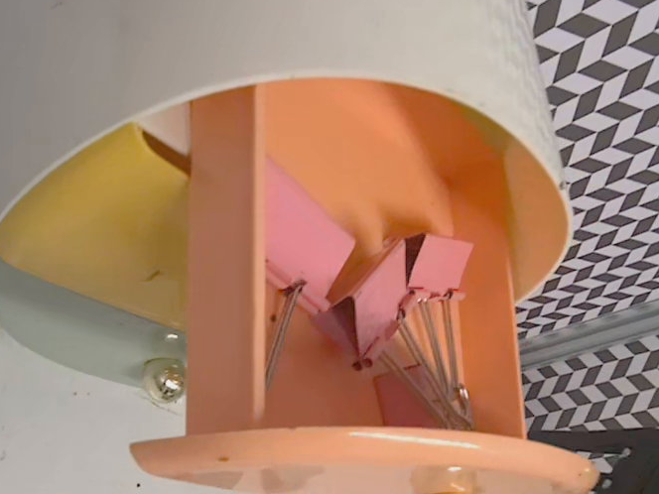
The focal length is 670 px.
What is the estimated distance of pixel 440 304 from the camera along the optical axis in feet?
1.091

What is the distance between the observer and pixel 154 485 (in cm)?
37.3

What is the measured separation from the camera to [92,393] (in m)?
0.361

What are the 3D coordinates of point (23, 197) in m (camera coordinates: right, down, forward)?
(-0.100, -0.013, 0.220)

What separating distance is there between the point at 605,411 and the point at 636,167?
1.087 feet

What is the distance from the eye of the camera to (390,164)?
0.332m

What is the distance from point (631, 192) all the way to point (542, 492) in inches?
23.98

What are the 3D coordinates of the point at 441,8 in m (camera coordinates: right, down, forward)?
(0.033, -0.065, 0.235)

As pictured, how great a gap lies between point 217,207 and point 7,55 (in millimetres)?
118

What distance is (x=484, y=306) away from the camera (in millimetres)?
351

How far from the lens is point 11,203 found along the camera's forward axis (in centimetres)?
22.2

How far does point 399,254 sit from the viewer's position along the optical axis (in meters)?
0.279

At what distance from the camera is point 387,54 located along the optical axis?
211 millimetres

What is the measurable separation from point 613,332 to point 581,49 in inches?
17.12

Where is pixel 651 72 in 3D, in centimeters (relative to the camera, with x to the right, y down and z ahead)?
(27.1, -12.7, 65.2)

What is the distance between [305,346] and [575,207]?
0.608 m

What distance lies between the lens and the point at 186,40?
0.207 metres
